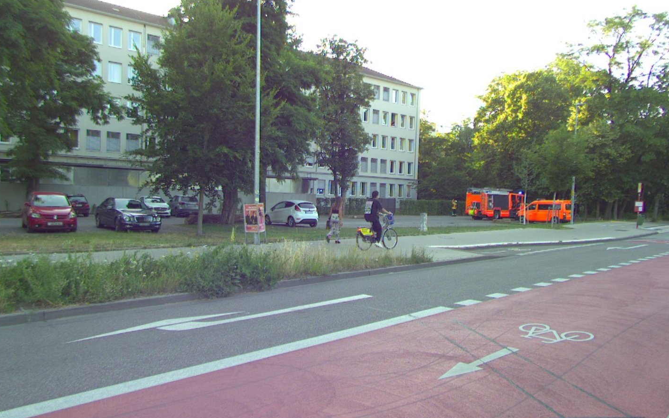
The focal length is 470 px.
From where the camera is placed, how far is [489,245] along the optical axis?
18882 mm

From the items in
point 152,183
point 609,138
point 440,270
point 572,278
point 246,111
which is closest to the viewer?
point 572,278

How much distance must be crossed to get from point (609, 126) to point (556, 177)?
20.8m

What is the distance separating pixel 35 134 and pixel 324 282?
25496 millimetres

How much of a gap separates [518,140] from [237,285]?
59.5 m

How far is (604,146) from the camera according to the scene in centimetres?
4913

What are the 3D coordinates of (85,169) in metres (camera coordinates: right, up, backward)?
(-18.39, 2.83, -32.99)

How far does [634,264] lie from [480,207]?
36.2 meters

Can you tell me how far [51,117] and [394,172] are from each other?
45.2 m

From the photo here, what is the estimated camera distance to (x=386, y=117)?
217 ft

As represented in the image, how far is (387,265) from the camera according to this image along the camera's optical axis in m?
11.4

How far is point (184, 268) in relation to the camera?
825 cm

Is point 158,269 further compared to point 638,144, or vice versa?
point 638,144

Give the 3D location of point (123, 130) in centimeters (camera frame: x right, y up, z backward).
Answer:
(-2027, 724, -4311)

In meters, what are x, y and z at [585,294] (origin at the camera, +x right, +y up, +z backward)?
(4.32, -1.43, -8.60)

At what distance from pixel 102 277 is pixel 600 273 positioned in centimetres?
1069

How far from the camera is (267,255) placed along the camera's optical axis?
9042 millimetres

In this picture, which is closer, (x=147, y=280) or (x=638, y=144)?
(x=147, y=280)

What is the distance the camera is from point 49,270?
20.7 feet

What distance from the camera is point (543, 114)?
192 feet

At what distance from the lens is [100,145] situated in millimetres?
41860

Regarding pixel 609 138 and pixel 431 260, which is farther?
pixel 609 138

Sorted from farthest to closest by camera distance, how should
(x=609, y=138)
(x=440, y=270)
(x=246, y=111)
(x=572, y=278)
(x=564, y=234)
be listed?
(x=609, y=138) → (x=564, y=234) → (x=246, y=111) → (x=440, y=270) → (x=572, y=278)
